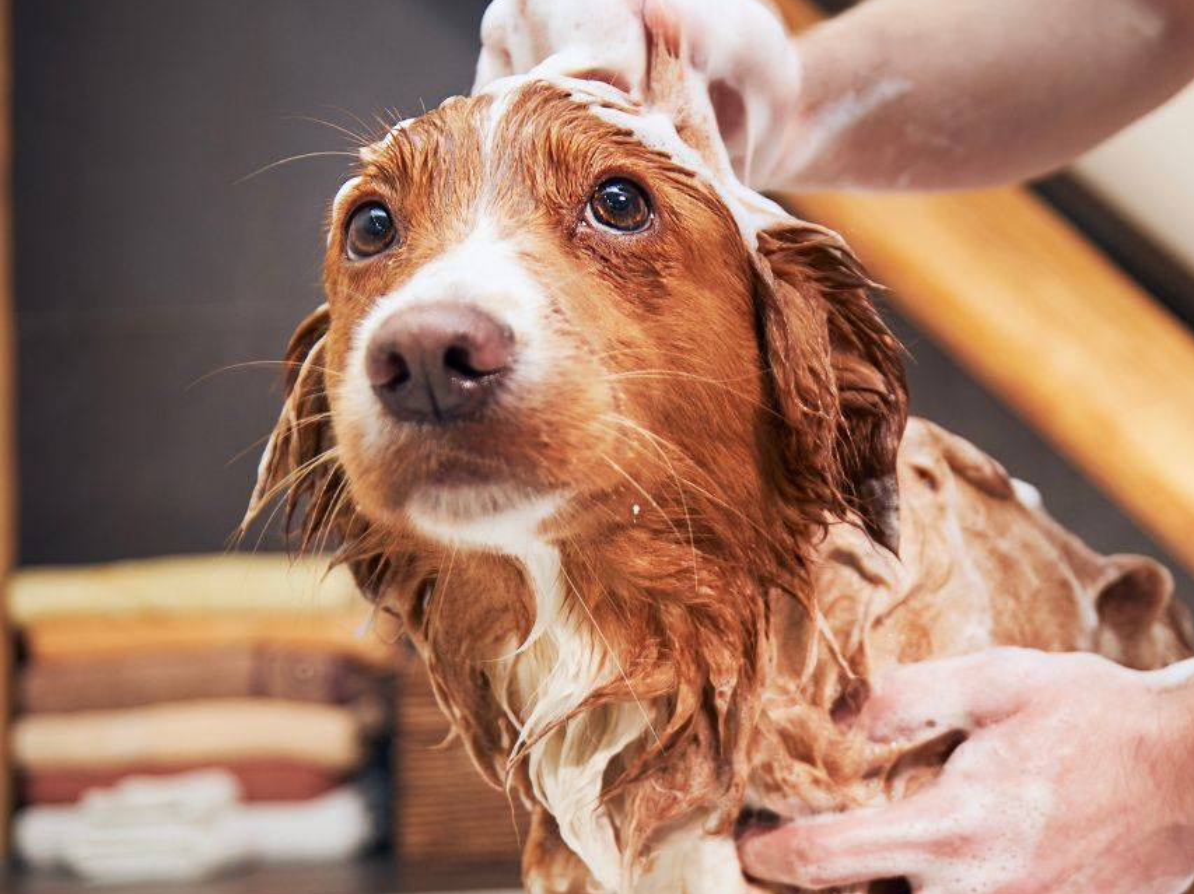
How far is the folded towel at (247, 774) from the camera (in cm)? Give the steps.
Edges: (14, 785), (348, 780)
Actual span ≈ 38.5 cm
Apparent span = √((348 - 14)² + (785 - 780)²) = 334 px
Focal length ≈ 1540 px
Depth = focal length × actual span / apparent span = 1540 × 38.5 / 334 = 177.5 cm
